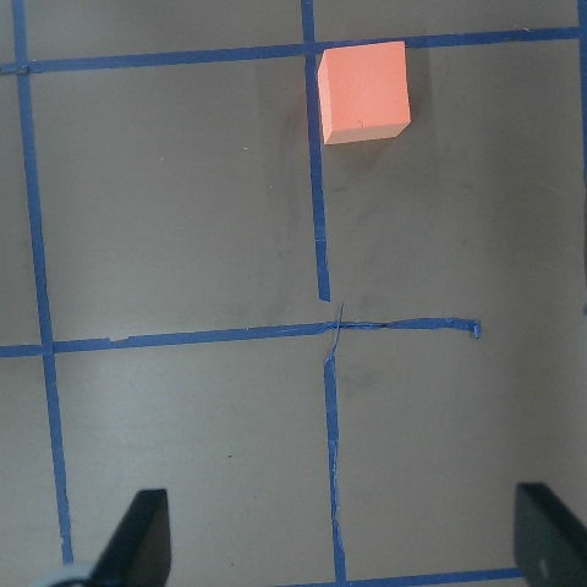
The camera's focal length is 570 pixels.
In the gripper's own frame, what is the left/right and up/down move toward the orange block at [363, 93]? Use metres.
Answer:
Right by 0.037 metres, up by 0.181 metres.
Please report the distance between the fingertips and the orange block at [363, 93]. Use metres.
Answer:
Around 0.343 metres.
